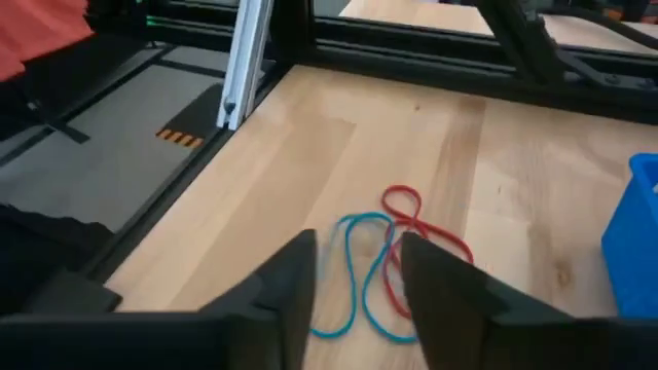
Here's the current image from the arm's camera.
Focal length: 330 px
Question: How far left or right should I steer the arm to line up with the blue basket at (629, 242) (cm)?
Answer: Around 13 centimetres right.

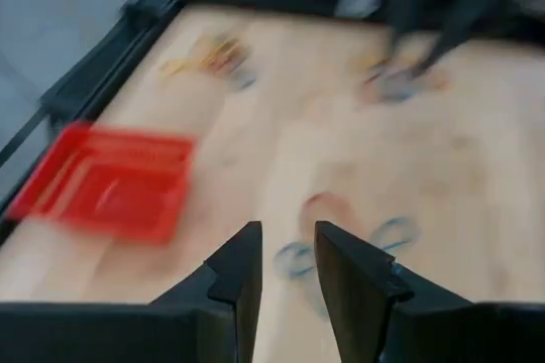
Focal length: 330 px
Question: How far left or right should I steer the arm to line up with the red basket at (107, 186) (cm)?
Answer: Around 19 centimetres left.

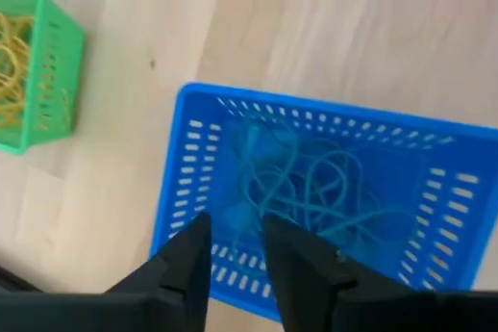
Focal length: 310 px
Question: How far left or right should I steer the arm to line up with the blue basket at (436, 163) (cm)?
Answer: Around 12 centimetres right.

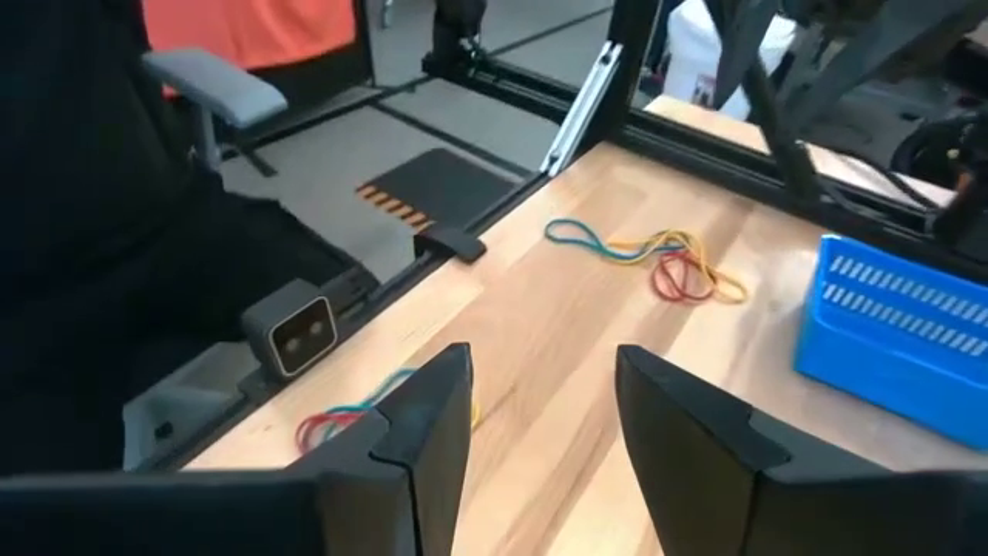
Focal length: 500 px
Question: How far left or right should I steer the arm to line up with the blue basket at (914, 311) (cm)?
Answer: Around 31 centimetres right.

